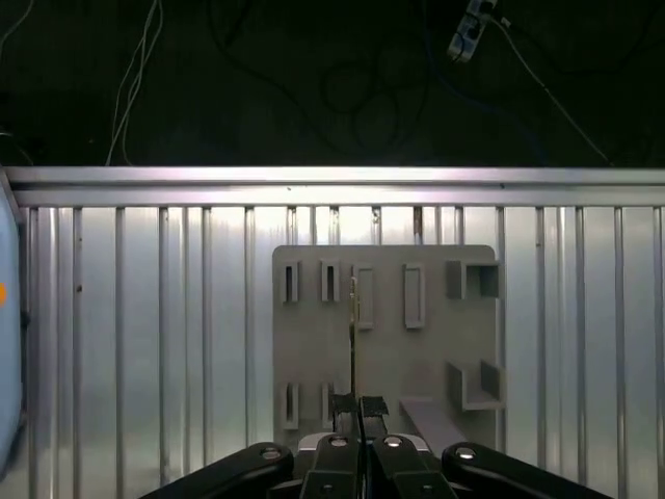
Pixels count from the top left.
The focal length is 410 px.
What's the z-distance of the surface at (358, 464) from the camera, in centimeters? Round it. 11 cm
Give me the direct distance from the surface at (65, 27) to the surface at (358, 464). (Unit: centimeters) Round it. 153 cm
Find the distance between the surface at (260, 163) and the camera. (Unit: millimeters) 1204 mm
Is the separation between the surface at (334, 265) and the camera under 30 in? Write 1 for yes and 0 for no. 1
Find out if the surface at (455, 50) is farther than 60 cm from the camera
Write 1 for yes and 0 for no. 1
